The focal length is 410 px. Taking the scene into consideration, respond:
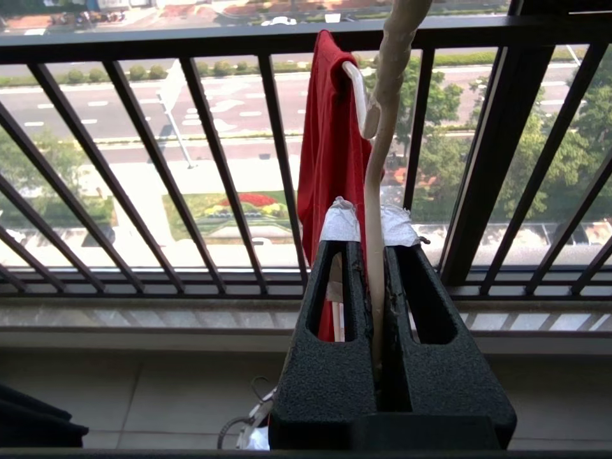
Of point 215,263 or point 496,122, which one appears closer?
point 496,122

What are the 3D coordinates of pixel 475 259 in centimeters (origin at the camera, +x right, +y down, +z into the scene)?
(45.3, 7.8, 106.5)

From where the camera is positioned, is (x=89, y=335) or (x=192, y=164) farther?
(x=89, y=335)

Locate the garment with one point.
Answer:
[329, 153]

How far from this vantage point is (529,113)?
0.695 metres

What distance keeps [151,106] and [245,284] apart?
599 millimetres

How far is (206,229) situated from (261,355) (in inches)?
21.18

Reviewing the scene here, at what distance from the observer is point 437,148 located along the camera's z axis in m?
0.822

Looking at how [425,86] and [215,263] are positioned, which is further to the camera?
[215,263]

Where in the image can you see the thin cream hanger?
[375, 159]

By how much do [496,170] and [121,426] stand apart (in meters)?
1.374

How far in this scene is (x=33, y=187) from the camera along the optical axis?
1.041m

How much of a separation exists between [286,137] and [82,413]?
1218mm

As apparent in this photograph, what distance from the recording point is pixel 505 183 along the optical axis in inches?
33.75

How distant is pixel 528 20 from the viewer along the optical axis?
1.835 ft

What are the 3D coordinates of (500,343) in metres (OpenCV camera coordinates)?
(0.553, 0.324, 1.129)

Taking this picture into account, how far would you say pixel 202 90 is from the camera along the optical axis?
76.3cm

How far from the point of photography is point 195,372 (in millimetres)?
1430

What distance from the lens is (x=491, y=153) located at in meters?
0.786
